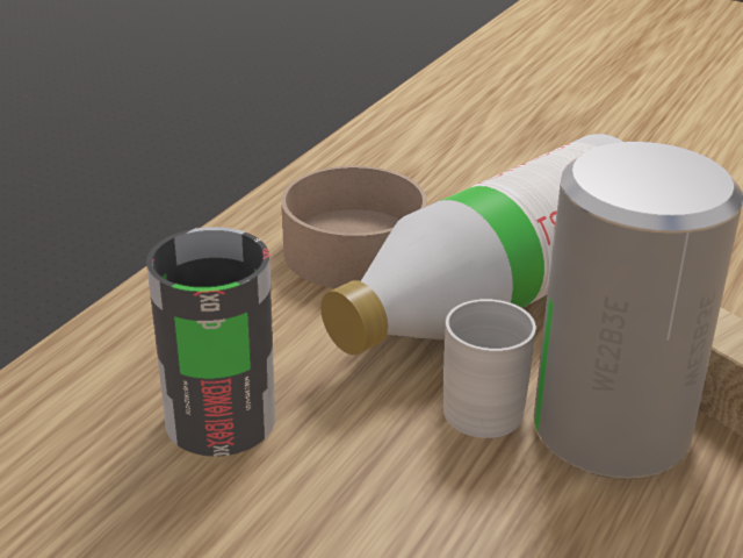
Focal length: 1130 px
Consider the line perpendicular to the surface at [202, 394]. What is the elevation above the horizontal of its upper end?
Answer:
roughly 0°
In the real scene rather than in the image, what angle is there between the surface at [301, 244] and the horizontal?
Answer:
roughly 89°
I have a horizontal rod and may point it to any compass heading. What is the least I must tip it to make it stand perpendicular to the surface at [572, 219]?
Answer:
roughly 0°
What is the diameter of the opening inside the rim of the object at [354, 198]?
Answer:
roughly 7.1 cm
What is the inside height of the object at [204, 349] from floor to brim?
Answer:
roughly 7.8 cm
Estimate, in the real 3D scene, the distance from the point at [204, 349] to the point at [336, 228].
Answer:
roughly 19.0 cm
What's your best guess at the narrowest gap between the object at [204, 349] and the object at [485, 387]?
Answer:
roughly 7.1 cm
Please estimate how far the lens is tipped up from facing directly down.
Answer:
roughly 57°
